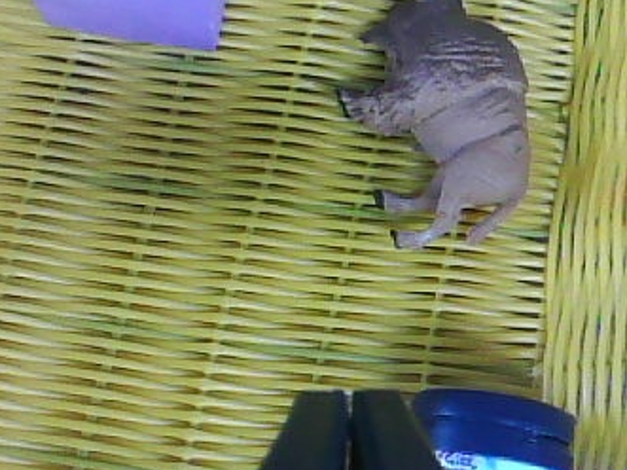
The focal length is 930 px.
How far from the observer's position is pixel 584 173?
310mm

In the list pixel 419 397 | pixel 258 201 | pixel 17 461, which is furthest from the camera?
pixel 258 201

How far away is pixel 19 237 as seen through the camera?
314mm

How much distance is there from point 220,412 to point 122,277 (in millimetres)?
55

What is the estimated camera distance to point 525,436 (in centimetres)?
25.2

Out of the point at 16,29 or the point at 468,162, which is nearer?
the point at 468,162

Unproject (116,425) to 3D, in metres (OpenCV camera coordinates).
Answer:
(-0.062, 0.060, 0.300)

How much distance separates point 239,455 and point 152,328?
0.165 ft

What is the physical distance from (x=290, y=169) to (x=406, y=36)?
0.060 m

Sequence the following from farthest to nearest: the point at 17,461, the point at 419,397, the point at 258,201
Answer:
the point at 258,201 → the point at 17,461 → the point at 419,397

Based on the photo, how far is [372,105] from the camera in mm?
307

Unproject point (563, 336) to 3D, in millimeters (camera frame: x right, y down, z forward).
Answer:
(80, 32, 297)

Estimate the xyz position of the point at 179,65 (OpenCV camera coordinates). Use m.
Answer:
(-0.047, -0.060, 0.330)

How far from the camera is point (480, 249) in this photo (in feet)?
1.029

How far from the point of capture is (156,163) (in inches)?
12.65

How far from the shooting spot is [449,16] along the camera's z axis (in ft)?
1.023

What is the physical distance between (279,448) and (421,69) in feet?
0.733

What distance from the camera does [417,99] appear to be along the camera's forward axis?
0.303 m

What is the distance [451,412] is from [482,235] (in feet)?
0.225

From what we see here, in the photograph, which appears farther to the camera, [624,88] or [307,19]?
[307,19]

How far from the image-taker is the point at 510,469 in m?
0.248

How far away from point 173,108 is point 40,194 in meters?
0.053

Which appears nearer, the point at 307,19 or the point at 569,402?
the point at 569,402
